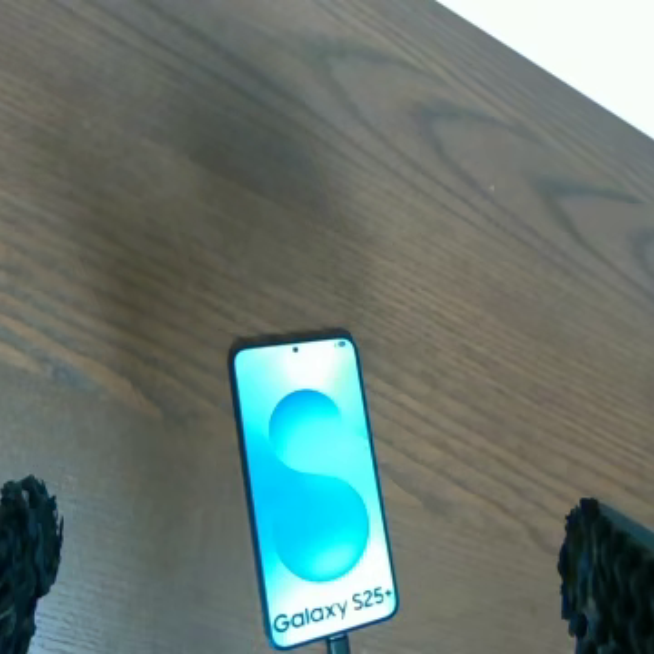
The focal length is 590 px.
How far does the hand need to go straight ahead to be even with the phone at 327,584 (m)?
Roughly 0.148 meters ahead of the tips.
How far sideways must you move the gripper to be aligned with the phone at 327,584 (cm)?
Roughly 1.0 centimeters to the right for the phone at 327,584.
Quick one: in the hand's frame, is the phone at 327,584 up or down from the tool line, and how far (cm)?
The up/down move of the end effector in its own frame that lines it up with the phone at 327,584 is 18.5 centimeters down.
